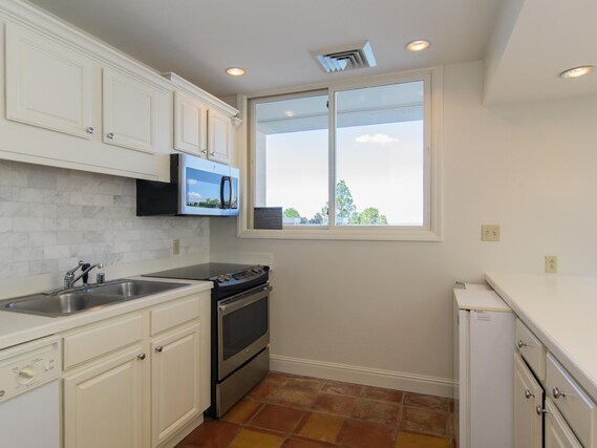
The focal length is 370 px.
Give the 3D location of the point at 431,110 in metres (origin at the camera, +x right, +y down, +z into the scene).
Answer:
(1.00, -0.85, 2.78)

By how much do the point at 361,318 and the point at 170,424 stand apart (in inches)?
62.0

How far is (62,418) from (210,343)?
3.30ft

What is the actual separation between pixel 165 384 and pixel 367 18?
7.56 ft

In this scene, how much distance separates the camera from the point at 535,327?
4.55ft

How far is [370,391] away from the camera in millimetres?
2849

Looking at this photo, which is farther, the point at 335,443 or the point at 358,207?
the point at 358,207

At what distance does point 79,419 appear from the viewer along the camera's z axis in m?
1.49

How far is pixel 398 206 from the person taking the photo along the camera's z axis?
115 inches

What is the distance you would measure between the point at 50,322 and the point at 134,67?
1436 mm

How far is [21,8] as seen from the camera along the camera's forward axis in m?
1.50

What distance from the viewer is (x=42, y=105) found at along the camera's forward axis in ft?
5.25

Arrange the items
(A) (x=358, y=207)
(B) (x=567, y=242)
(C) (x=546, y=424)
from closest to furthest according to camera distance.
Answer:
(C) (x=546, y=424), (B) (x=567, y=242), (A) (x=358, y=207)

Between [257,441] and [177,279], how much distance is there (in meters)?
1.11

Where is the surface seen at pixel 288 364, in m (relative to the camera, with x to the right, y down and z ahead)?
(-0.09, 1.22, 3.18)

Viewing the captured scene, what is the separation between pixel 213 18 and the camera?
2.04m

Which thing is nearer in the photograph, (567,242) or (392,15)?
(392,15)

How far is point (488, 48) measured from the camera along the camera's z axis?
7.68ft

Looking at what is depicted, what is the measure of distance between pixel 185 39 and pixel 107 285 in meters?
1.58

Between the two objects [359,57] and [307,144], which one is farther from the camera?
[307,144]

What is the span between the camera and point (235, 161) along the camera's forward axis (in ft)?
10.7

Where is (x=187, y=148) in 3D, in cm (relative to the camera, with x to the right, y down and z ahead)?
(-77, -52, 254)

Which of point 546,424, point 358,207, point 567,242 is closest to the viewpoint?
point 546,424
